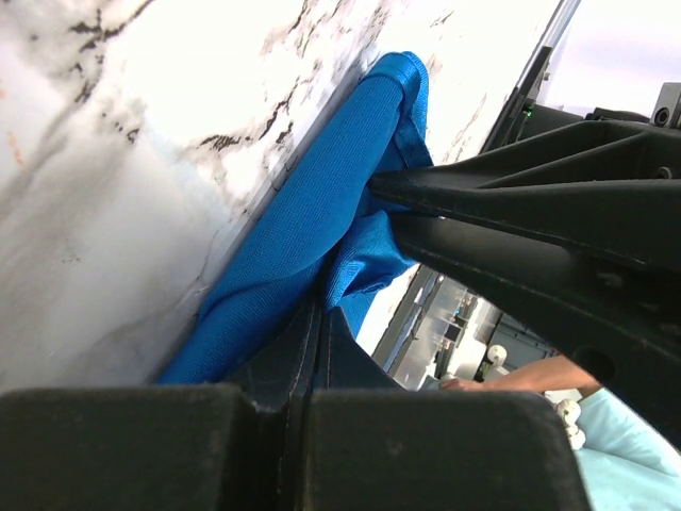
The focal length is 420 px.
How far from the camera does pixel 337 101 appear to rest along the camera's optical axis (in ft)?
0.379

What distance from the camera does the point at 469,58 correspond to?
0.698 ft

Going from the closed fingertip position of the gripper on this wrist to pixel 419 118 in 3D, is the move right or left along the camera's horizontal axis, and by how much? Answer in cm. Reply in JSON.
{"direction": "right", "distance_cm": 3.1}

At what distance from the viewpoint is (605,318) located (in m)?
0.095

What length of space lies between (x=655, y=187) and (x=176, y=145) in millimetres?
94

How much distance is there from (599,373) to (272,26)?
10.7 centimetres

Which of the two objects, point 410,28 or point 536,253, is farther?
point 410,28

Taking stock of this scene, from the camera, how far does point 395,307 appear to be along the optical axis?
307 millimetres

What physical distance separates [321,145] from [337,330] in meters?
0.049

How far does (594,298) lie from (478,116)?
0.227m

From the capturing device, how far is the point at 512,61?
1.048ft

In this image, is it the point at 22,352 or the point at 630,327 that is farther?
the point at 630,327

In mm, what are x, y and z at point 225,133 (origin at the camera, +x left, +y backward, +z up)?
(23, -82, 25)

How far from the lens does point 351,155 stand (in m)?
0.109

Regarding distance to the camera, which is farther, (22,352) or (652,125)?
(652,125)

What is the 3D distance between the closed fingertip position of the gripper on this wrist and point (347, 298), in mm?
10

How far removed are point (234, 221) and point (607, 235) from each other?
8.4 centimetres

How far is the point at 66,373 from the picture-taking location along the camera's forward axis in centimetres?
7.2

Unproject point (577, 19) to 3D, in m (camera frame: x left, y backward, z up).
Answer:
(-0.342, -0.602, 0.352)

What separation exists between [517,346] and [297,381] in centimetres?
241.3

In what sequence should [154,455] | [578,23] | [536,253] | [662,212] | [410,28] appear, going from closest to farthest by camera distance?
[154,455], [662,212], [536,253], [410,28], [578,23]

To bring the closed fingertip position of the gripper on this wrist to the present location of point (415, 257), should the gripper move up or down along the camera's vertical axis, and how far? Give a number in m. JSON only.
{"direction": "up", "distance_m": 0.020}

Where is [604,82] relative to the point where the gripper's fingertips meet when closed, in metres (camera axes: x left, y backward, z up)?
(-0.421, -0.503, 0.301)

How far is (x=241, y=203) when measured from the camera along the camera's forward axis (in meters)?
0.096

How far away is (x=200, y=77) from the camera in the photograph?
0.071 meters

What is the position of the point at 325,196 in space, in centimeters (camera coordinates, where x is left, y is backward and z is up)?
(0.5, -10.5, 1.6)

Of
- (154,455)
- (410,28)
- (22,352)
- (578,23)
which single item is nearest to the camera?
(154,455)
